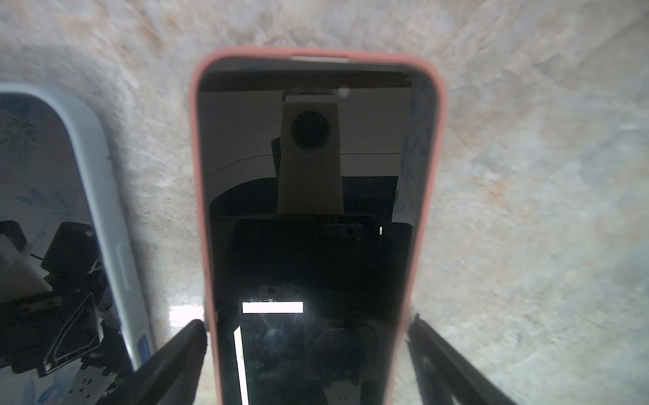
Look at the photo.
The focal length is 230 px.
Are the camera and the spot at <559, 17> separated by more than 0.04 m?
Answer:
yes
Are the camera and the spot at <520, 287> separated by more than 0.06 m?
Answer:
yes
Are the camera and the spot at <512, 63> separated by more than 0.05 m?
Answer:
yes
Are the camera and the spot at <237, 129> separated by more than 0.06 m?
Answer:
yes
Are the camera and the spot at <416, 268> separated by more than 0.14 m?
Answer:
no
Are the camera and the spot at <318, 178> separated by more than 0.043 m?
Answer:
yes
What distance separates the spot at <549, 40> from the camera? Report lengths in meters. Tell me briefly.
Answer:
Around 0.071 m.
